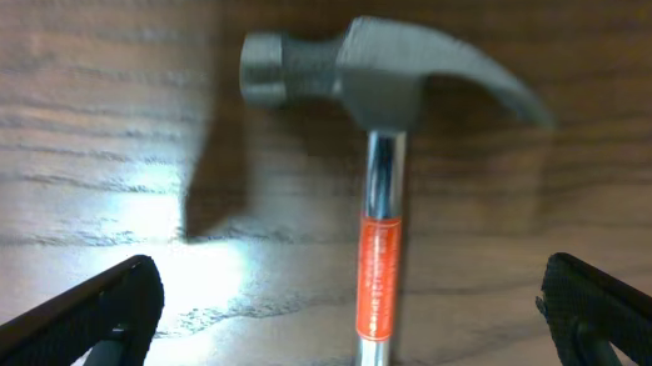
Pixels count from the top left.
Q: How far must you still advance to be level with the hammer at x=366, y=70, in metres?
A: About 0.010m.
